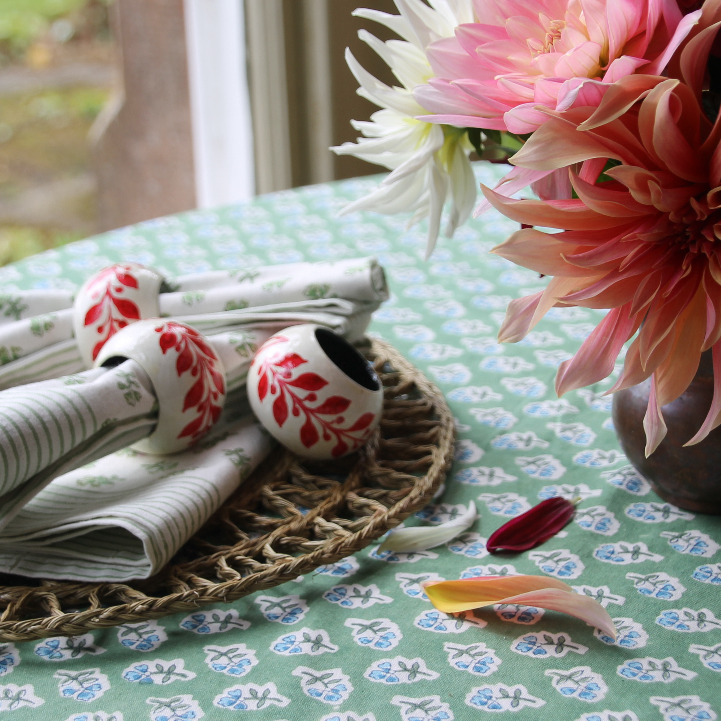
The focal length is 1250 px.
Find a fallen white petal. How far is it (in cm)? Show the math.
Position in the image: (428, 533)
Opposite edges: (377, 551), (478, 516)
Size in the image = √((478 − 377)² + (551 − 516)²) = 107 px
Real size ≈ 3.7 cm
Depth = focal length × real size / size in the image = 1250 × 3.7 / 107 = 43.2 cm
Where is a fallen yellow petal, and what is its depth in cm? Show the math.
Position in the image: (518, 595)
Opposite edges: (422, 585), (607, 612)
Size in the image = √((607 − 422)² + (612 − 585)²) = 187 px
Real size ≈ 6.0 cm
Depth = focal length × real size / size in the image = 1250 × 6.0 / 187 = 40.1 cm
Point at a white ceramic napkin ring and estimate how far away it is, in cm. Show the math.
Position in the image: (314, 391)
Opposite edges: (264, 344), (366, 439)
Size in the image = √((366 − 264)² + (439 − 344)²) = 139 px
Real size ≈ 5.2 cm
Depth = focal length × real size / size in the image = 1250 × 5.2 / 139 = 46.8 cm
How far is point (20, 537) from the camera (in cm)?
42.8
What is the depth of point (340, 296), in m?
0.522
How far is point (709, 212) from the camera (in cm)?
35.8
